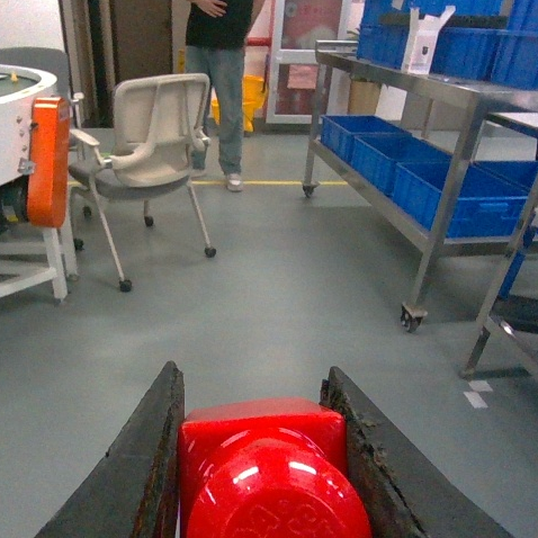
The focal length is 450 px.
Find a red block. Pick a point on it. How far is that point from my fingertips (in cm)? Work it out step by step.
Where the fingertips would meet: pixel (248, 382), depth ~ 10.1 cm
Red block: pixel (263, 464), depth ~ 6.9 cm
Ahead = object depth - fingertip depth = 6.9 - 10.1 = -3.2 cm
Right of the fingertips ~ 0.0 cm
Down from the fingertips ~ 0.5 cm
Total distance = sqrt(ahead**2 + right**2 + down**2) = sqrt((-3.2)**2 + 0.0**2 + 0.5**2) = 3.2 cm
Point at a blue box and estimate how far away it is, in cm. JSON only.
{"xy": [339, 127], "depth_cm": 244.2}
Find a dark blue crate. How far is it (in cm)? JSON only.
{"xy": [489, 206], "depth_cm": 155.6}
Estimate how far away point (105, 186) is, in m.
1.871
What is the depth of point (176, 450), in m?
0.080
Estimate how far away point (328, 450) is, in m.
0.080
